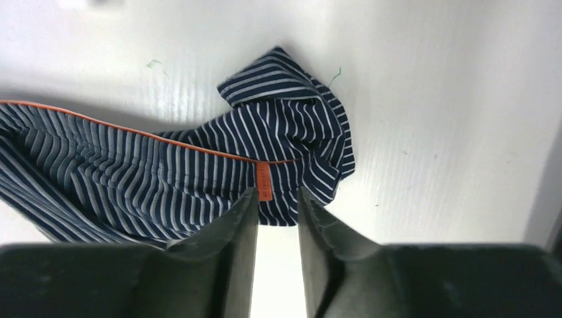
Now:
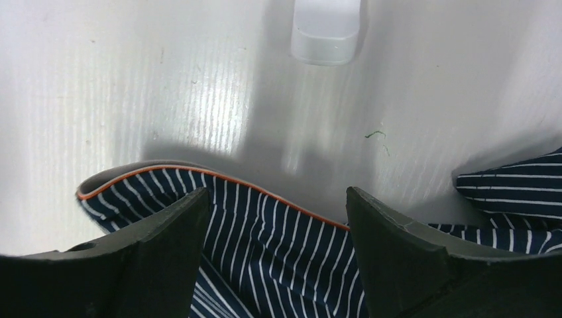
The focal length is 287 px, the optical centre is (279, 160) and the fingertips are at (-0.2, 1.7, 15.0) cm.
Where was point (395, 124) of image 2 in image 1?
[169, 53]
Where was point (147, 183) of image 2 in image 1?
out of view
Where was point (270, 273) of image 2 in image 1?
[92, 179]
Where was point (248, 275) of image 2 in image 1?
[71, 179]
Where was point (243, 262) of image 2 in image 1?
[66, 171]
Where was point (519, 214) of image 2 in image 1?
[248, 100]
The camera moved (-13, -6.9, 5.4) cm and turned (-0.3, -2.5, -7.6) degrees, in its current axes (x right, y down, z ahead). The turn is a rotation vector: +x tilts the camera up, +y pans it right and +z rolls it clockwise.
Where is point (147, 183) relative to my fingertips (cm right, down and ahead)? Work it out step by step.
Same point in image 1: out of view, so can't triangulate
Depth by eye ≈ 14.8 cm
Right of the camera = (x - centre x) × depth / focal length = (147 - 279) × 14.8 / 287 = -6.8 cm
Down from the camera = (y - centre y) × depth / focal length = (183 - 160) × 14.8 / 287 = 1.2 cm
Offset = (right, down, depth) - fingertips = (-6.8, 1.2, 14.8) - (-0.2, 1.7, 15.0) = (-6.6, -0.5, -0.2) cm
If I closed now, would that point be between the fingertips? no
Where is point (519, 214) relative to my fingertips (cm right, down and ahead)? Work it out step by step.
Same point in image 1: (248, 100)
Lens distortion: small
Corrected for the turn = (248, 100) rotated by (0.3, 2.5, 7.6) degrees = (269, 96)
Parallax in x = 269 - 519 = -250 px
Pixels from centre = 269 - 279 = -10 px
Depth = (focal length × move right - pixels from centre × move ahead) / parallax = (287 × (-13) - (-10) × 5.4) / (-250) = (-3731 - (-54)) / (-250) = -3677 / (-250) = 14.7 cm
Right of the camera = (x - centre x) × depth / focal length = (519 - 279) × 14.7 / 287 = 12.3 cm
Down from the camera = (y - centre y) × depth / focal length = (214 - 160) × 14.7 / 287 = 2.8 cm
Offset = (right, down, depth) - fingertips = (12.3, 2.8, 14.7) - (-0.2, 1.7, 15.0) = (12.5, 1.1, -0.3) cm
If I closed now, would that point be between the fingertips? no
